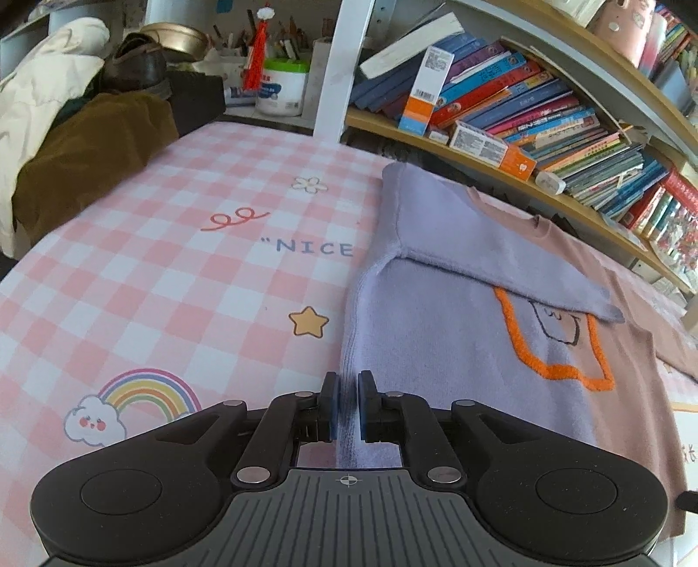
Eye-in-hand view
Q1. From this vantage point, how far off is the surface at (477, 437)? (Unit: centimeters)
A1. 7.2 cm.

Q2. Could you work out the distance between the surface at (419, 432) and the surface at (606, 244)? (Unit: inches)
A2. 29.8 in.

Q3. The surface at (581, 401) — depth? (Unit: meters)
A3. 0.199 m.

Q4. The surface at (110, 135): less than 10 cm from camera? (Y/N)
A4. N.

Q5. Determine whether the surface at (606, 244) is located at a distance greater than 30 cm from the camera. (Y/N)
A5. Y.

